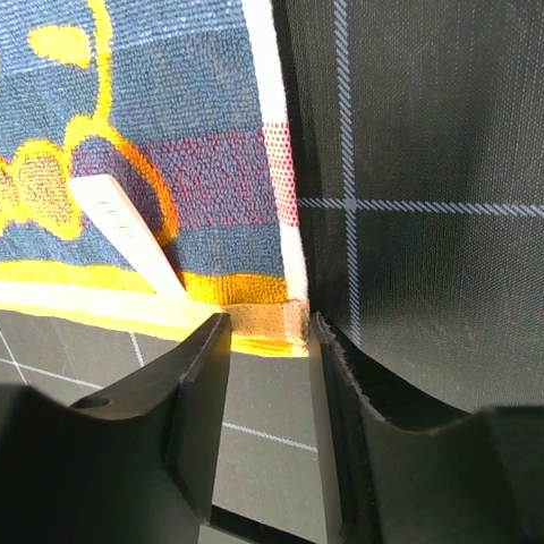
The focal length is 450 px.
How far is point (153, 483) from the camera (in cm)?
6.2
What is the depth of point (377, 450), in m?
0.052
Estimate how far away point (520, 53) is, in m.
0.093
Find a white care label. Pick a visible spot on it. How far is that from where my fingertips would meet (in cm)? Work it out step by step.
Where the fingertips would meet: at (267, 325), depth ≈ 14.9 cm
White care label: at (99, 195), depth ≈ 14.7 cm
Forward = object depth - fingertip depth = 14.7 - 14.9 = -0.2 cm
Right of the fingertips ≈ -5.6 cm
Down from the fingertips ≈ -4.3 cm
Distance = sqrt(forward^2 + right^2 + down^2) = sqrt((-0.2)^2 + (-5.6)^2 + (-4.3)^2) = 7.1 cm
